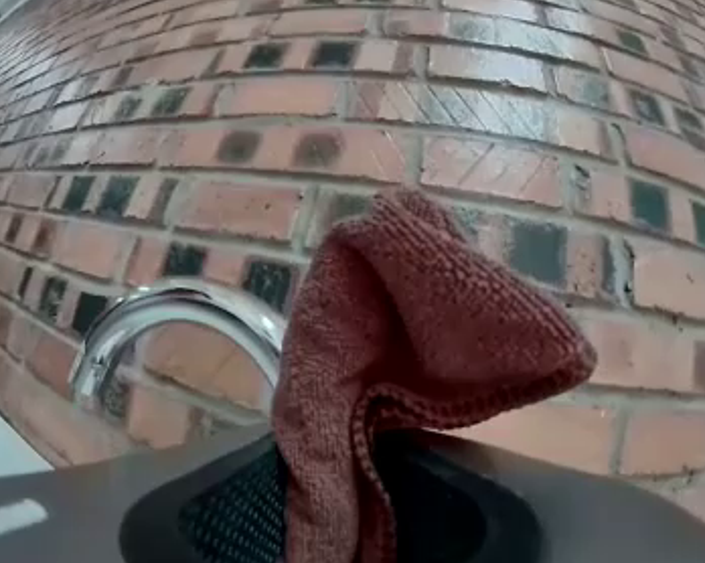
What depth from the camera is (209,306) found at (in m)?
0.129

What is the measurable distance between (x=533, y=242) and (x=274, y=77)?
288 mm

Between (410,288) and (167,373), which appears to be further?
(167,373)

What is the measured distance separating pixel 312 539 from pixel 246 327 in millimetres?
86

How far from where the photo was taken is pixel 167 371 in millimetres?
218

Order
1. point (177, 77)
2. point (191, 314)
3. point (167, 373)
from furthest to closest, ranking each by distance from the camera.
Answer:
point (177, 77), point (167, 373), point (191, 314)

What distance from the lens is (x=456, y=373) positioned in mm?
79

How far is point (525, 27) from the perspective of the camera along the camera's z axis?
0.257m

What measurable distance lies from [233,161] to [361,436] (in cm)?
25.5

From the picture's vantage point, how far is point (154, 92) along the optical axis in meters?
0.298

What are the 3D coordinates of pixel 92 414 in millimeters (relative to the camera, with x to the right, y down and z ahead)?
(-238, 124, 218)

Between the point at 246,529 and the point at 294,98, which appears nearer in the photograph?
the point at 246,529

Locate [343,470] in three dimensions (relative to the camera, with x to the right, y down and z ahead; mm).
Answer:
(-2, 53, 78)

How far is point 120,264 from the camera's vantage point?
24.7 cm

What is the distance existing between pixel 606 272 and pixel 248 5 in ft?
1.704

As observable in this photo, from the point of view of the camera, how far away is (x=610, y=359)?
178 mm

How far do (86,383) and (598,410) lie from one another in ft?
1.036

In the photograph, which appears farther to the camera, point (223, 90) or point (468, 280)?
point (223, 90)

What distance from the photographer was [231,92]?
0.276 metres

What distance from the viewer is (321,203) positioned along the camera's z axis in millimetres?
233

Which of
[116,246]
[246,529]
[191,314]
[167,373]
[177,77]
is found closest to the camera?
[246,529]

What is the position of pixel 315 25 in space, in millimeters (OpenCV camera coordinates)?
(-42, -296, 288)
